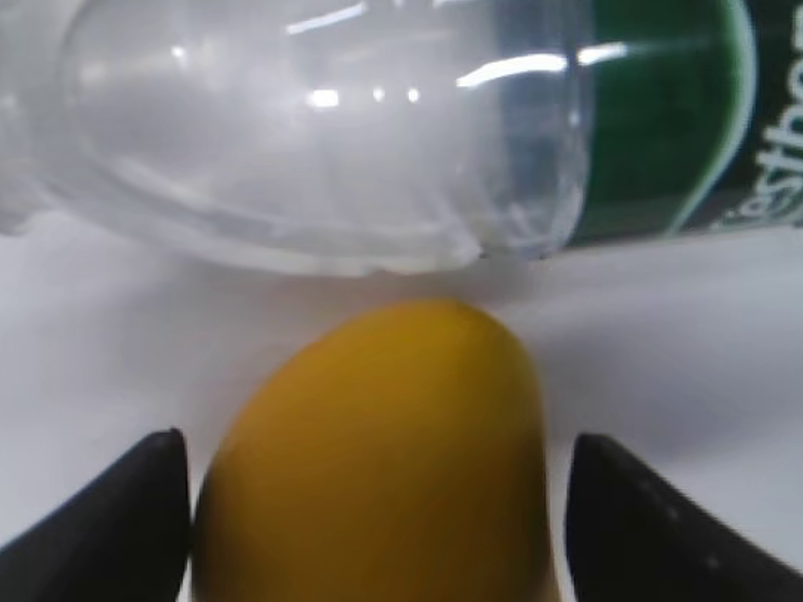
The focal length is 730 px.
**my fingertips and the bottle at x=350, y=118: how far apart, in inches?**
The bottle at x=350, y=118 is 2.6 in away.

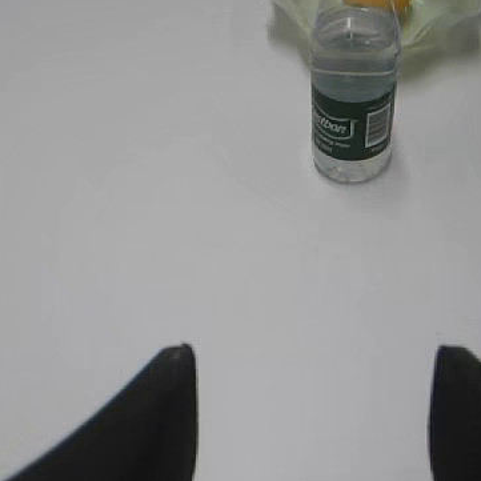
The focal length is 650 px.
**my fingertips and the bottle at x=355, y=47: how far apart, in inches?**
The bottle at x=355, y=47 is 12.4 in away.

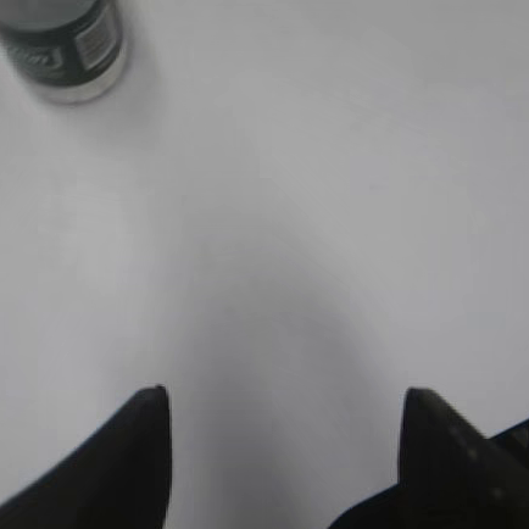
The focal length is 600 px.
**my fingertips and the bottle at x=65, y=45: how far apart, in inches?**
The bottle at x=65, y=45 is 8.1 in away.

